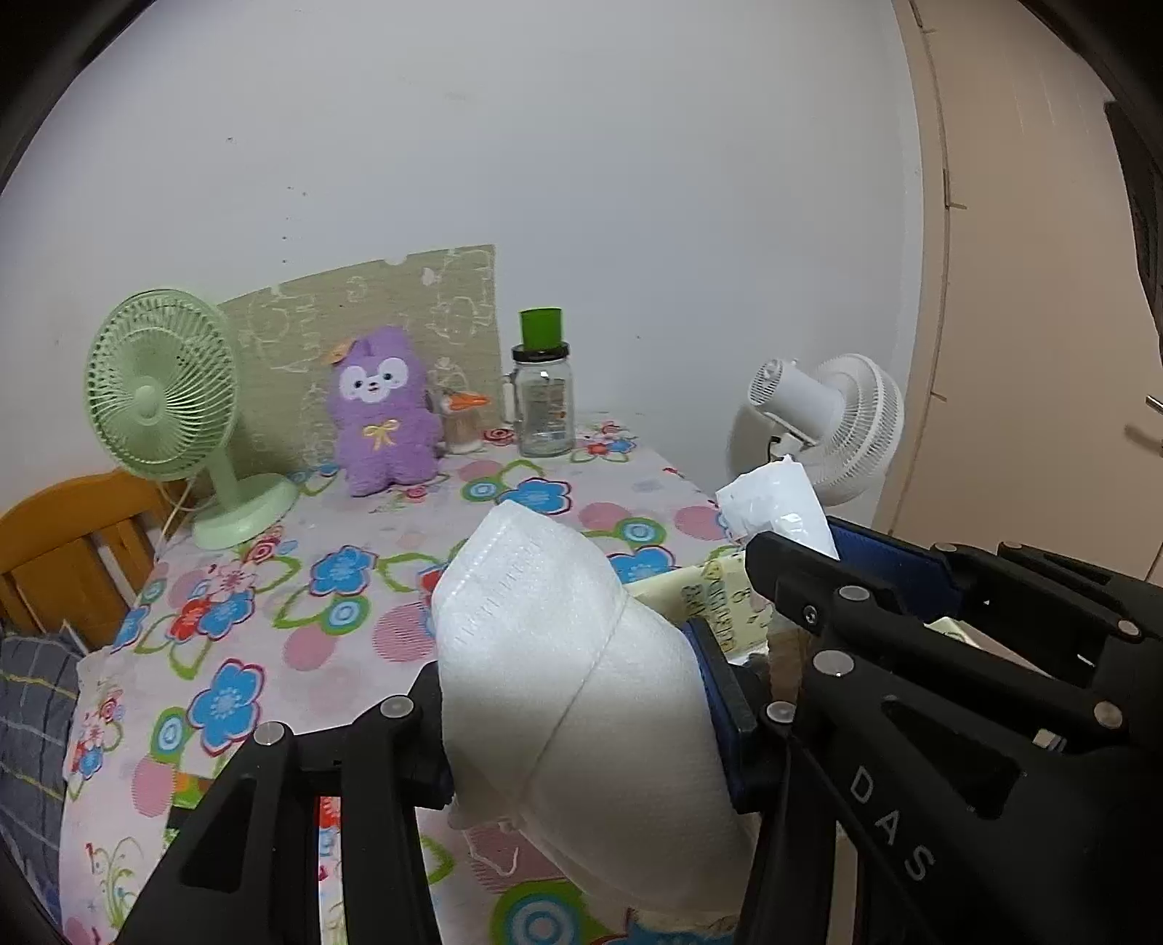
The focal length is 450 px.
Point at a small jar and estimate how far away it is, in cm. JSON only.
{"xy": [543, 379], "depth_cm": 53.1}
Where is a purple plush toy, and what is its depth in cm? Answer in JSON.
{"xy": [389, 435], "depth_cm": 49.8}
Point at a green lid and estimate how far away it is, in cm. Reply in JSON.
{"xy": [538, 323], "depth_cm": 50.2}
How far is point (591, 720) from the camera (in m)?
0.071
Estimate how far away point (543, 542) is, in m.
0.088
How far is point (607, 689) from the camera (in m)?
0.074
